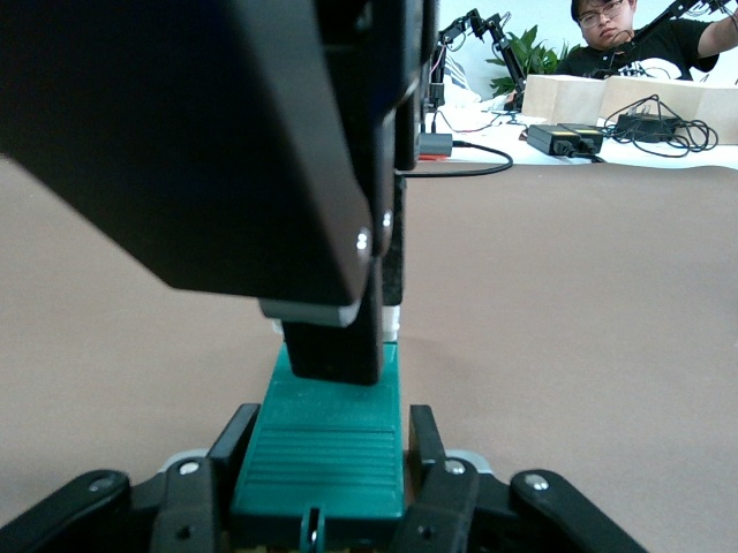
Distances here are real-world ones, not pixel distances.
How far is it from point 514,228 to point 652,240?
10.5 centimetres

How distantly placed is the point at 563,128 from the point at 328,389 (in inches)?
28.33

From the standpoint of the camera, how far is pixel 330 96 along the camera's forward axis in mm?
66

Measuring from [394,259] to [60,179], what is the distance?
10.5cm

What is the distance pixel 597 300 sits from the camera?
0.863ft

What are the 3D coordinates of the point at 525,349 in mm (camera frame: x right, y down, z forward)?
(75, 33, 218)

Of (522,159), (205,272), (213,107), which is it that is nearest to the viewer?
(213,107)

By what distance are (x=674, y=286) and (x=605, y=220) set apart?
122mm

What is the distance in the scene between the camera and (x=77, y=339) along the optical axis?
22.1 cm

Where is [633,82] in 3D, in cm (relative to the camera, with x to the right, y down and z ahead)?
(50.3, -38.4, 85.3)

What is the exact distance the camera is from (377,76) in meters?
0.085

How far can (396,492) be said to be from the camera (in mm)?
112

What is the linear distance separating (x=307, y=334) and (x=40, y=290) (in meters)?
0.226

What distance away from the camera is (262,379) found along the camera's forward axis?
0.196m

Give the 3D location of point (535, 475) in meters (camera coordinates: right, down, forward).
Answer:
(0.040, 0.047, 0.108)

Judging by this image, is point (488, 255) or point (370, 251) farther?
point (488, 255)

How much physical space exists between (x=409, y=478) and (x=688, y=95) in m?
0.884

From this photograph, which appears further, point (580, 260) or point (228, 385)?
point (580, 260)

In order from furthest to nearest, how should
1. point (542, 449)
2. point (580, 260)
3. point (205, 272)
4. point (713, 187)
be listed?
point (713, 187), point (580, 260), point (542, 449), point (205, 272)

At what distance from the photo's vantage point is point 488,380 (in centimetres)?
19.7

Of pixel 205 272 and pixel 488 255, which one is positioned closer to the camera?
pixel 205 272

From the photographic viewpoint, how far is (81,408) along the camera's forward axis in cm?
17.9

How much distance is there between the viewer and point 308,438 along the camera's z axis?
126 mm
